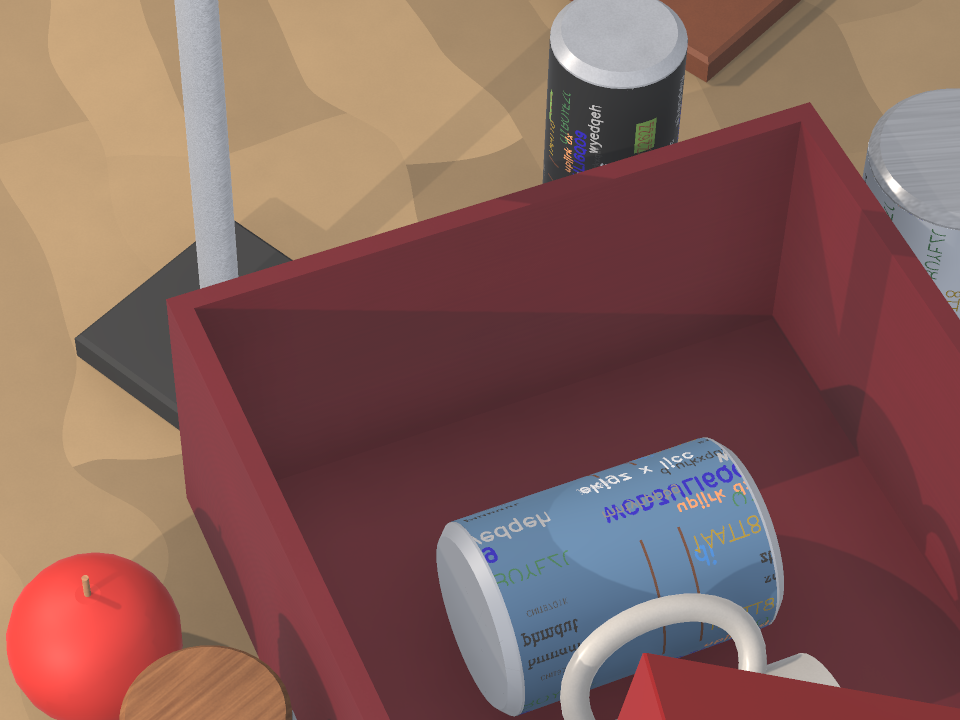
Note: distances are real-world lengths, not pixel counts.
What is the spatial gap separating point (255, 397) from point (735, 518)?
18.8 cm

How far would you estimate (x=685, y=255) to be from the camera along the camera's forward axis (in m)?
1.136

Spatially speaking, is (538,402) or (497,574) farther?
(538,402)

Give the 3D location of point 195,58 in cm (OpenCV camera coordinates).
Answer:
(-10.2, -10.9, 104.5)

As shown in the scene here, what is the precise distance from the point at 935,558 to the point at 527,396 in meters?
0.176

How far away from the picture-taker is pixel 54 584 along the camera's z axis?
103.9 centimetres

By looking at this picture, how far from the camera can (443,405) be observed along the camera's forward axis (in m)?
1.145

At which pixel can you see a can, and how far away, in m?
[605,567], 1.028 m

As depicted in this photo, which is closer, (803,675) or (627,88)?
(803,675)

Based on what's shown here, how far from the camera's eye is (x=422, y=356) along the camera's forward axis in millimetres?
1115

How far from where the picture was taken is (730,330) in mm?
1187

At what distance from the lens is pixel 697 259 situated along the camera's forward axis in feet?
3.745

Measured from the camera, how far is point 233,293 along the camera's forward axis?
41.09 inches

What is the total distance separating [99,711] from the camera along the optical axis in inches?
40.80

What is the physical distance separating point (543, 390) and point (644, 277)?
0.066 m

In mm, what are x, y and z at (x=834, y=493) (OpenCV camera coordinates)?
(139, 52, 1137)

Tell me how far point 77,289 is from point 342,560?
0.179m

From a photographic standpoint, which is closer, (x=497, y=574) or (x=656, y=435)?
(x=497, y=574)
